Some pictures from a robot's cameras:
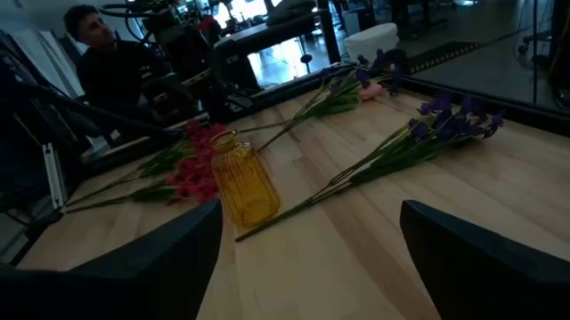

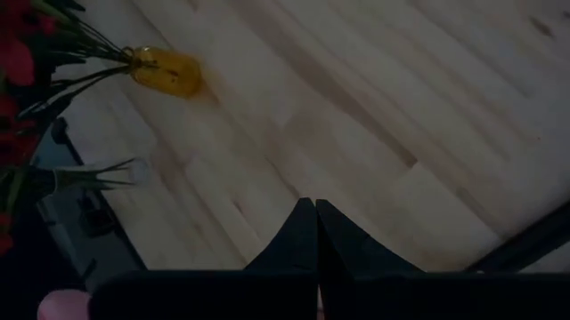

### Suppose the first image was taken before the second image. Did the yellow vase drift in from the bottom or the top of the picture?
the bottom

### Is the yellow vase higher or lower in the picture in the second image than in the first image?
higher

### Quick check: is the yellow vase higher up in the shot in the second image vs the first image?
yes

